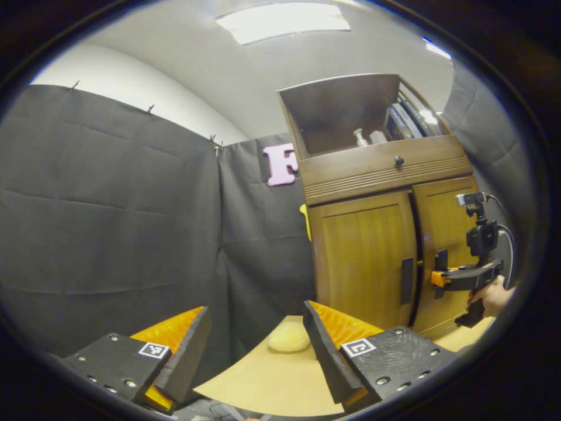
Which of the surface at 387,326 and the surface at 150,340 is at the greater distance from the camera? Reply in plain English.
The surface at 387,326 is the farther one.
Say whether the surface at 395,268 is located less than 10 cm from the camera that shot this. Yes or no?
No
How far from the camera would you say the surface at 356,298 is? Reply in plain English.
Depth: 33.9 cm.
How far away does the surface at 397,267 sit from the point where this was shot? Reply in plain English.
Approximately 30.5 cm.
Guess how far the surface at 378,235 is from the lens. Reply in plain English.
Depth: 32.5 cm.
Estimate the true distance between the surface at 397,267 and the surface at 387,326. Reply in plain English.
Roughly 16.1 cm in a straight line.
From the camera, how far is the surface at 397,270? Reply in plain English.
Close to 30.4 cm.
